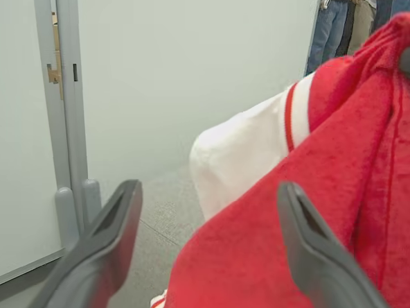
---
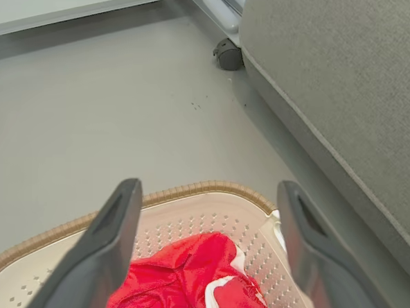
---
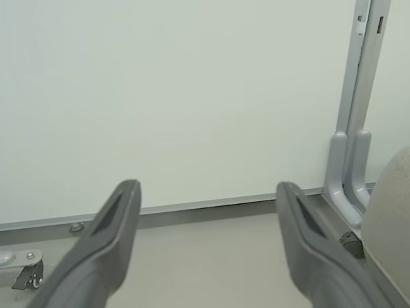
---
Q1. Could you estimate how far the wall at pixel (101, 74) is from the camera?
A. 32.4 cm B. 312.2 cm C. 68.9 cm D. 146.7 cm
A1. C.

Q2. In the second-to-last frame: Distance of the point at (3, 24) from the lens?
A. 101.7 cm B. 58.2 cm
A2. B.

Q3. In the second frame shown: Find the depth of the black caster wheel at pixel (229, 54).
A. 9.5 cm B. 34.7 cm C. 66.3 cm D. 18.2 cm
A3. C.

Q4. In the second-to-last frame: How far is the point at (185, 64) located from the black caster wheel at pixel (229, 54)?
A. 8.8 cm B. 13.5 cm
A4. A.

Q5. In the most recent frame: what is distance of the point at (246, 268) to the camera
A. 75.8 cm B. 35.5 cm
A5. A.

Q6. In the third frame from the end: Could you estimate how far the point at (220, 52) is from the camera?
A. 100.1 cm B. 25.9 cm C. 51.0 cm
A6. A.

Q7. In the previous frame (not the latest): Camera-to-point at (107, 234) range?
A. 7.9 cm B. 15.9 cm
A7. A.

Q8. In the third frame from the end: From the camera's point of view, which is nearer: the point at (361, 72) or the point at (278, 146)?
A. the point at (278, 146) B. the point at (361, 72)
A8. B.

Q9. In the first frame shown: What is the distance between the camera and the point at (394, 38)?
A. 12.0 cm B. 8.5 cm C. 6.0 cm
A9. A.

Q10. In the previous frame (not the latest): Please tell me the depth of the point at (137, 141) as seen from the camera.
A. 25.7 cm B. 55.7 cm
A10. B.

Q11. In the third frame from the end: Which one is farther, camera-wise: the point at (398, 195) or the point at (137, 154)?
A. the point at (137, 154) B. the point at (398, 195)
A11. A.

